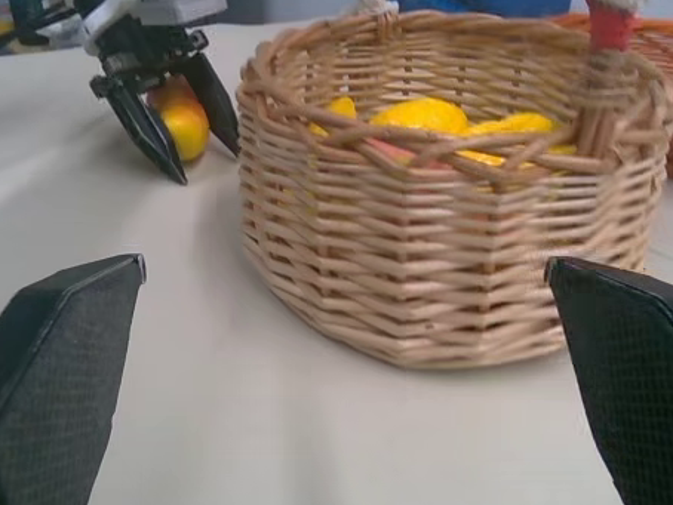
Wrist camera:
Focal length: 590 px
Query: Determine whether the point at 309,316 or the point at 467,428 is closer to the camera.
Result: the point at 467,428
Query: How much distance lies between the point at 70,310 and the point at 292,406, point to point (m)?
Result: about 0.157m
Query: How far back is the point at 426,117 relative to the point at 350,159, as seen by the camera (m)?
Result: about 0.133m
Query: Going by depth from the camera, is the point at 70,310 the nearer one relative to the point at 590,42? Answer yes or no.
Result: yes
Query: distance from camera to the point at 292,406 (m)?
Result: about 0.218m
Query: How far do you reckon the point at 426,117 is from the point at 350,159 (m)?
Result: about 0.147m
